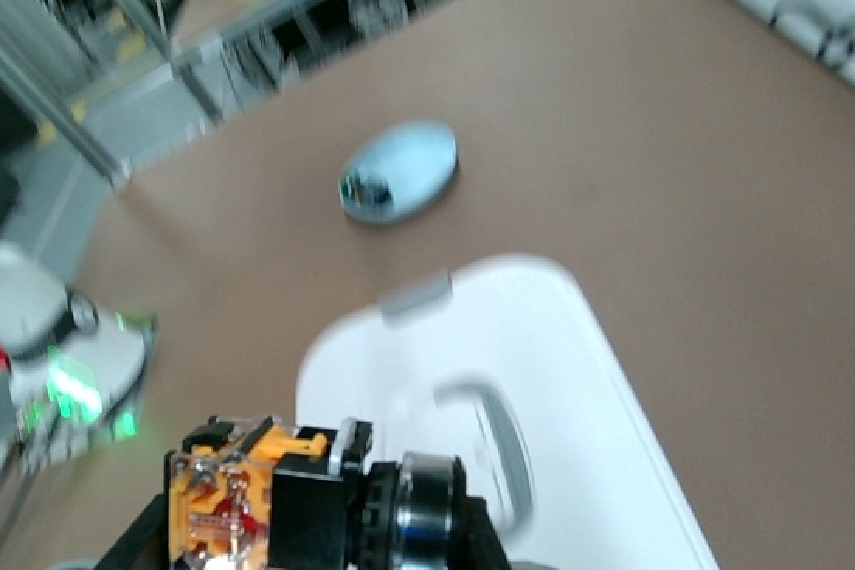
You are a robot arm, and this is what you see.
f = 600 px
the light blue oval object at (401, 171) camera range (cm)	89.7
